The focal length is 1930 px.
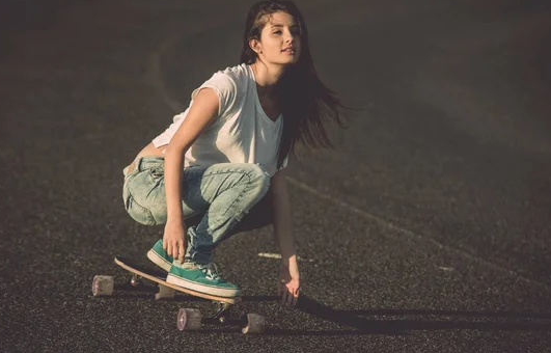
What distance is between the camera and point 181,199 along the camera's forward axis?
9098 mm

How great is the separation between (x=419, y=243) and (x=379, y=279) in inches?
62.2

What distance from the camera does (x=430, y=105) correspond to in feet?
71.1

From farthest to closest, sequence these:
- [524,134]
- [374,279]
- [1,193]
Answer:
[524,134]
[1,193]
[374,279]

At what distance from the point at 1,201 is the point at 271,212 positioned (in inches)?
149

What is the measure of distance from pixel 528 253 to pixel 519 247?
0.21 m

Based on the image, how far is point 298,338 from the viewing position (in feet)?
30.5

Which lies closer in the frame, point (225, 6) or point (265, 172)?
point (265, 172)

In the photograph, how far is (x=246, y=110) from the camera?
31.6 feet

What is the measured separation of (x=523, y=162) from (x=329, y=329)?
8.57 metres

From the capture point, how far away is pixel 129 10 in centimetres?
3150

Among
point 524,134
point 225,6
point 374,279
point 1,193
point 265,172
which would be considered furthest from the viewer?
point 225,6

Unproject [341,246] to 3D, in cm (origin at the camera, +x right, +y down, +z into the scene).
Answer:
(43, 46, 1258)

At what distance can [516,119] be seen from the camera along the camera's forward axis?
21311 millimetres

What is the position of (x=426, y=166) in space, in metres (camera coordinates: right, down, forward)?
(1.33, -0.09, 17.04)

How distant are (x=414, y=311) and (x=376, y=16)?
2275 centimetres

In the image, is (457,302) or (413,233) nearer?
(457,302)

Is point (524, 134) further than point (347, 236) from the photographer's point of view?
Yes

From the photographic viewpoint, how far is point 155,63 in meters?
24.2

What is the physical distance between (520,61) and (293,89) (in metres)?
17.2

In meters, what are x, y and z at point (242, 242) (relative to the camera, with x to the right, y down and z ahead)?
(-0.21, 0.42, 12.45)

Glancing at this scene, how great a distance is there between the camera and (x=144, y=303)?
9.95 m

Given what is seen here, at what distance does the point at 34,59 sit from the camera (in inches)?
928
